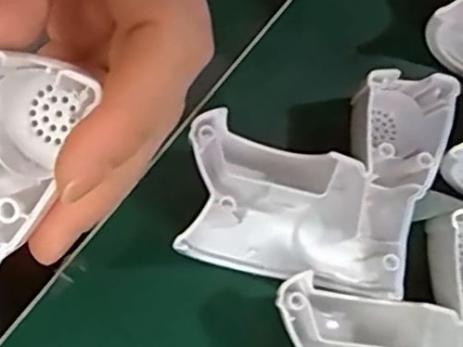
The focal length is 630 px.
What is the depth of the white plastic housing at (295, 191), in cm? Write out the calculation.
Opposite edges: (189, 131), (451, 130)
True span ~ 10.6 cm
Span in the image = sqrt((451 - 189)**2 + (131 - 130)**2) = 262 px
Depth = focal length * true span / span in the image = 630 * 10.6 / 262 = 25.5 cm
